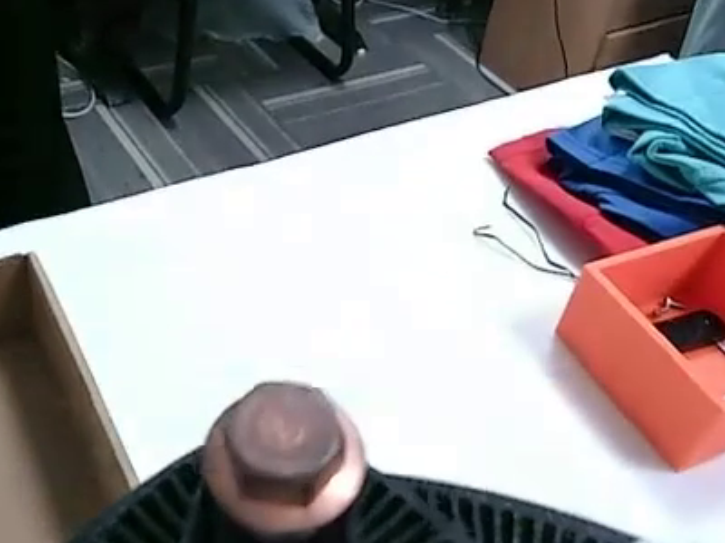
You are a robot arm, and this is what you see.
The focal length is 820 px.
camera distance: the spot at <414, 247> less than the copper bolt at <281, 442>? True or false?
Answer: false
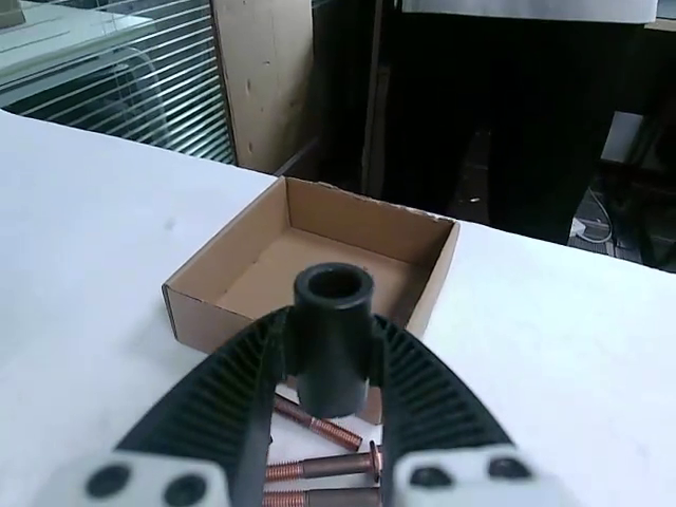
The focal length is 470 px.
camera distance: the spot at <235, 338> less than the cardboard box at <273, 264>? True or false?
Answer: true
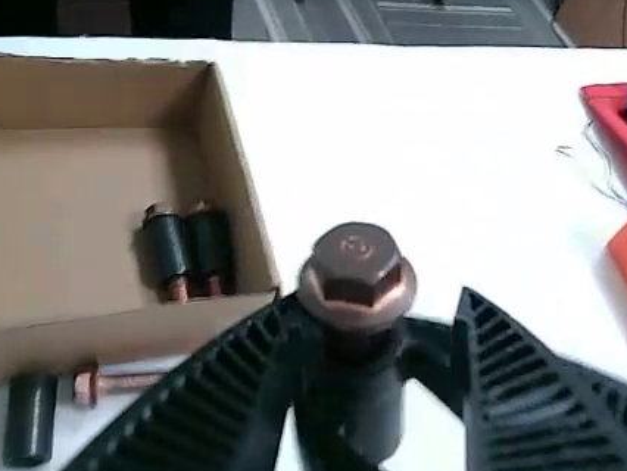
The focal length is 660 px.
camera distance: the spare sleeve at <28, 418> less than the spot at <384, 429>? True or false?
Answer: false
